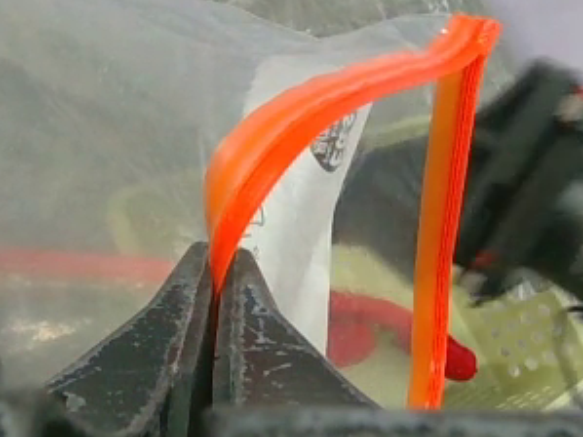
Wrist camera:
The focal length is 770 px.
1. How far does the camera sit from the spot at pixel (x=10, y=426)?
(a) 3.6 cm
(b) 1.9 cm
a
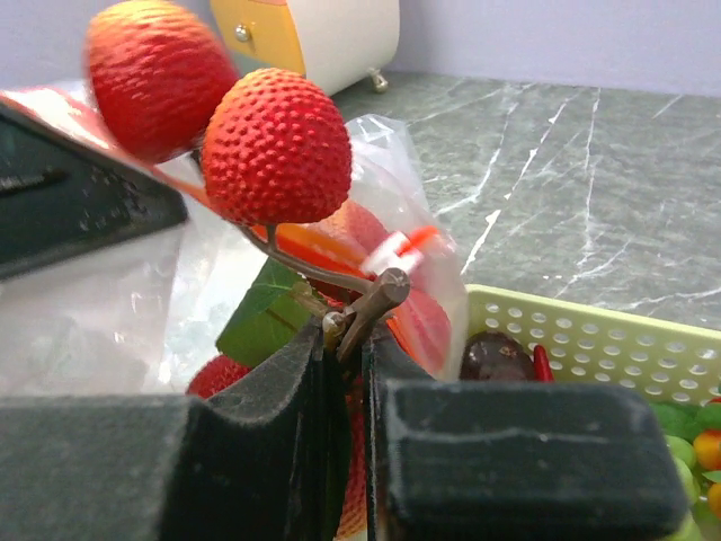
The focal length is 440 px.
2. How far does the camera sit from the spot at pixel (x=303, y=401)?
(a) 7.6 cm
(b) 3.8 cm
a
